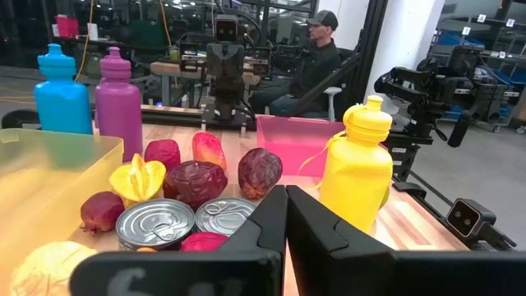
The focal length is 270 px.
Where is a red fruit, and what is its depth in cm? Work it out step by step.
Pixel: (260, 168)
Edges: (241, 190), (273, 154)
Size in pixels = sqrt((273 - 241)**2 + (190 - 154)**2) = 48 px
Actual size ~ 7.8 cm
Depth = focal length * actual size / size in pixels = 270 * 7.8 / 48 = 43.9 cm
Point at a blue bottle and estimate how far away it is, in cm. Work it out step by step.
Pixel: (61, 94)
Edges: (55, 44), (66, 132)
Size in pixels = sqrt((66 - 55)**2 + (132 - 44)**2) = 89 px
Actual size ~ 13.8 cm
Depth = focal length * actual size / size in pixels = 270 * 13.8 / 89 = 41.9 cm
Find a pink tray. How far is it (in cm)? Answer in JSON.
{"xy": [292, 136], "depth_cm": 69.4}
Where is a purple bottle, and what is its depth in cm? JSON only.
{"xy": [117, 94], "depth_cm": 44.8}
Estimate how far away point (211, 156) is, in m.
0.465
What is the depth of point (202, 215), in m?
0.325
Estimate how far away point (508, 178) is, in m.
2.849
